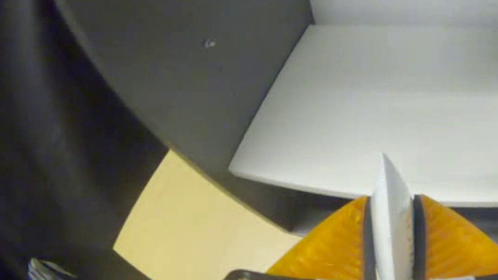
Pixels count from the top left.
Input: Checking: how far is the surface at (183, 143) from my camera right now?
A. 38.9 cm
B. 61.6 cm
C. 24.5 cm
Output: C
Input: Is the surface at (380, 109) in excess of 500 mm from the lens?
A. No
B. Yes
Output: A
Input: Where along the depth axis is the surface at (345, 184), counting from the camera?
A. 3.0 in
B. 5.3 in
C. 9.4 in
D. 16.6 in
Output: C
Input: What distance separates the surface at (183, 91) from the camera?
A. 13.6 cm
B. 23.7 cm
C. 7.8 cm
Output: B
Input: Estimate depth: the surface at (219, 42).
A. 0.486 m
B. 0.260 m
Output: B
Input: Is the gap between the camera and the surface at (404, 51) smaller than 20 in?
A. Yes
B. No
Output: A
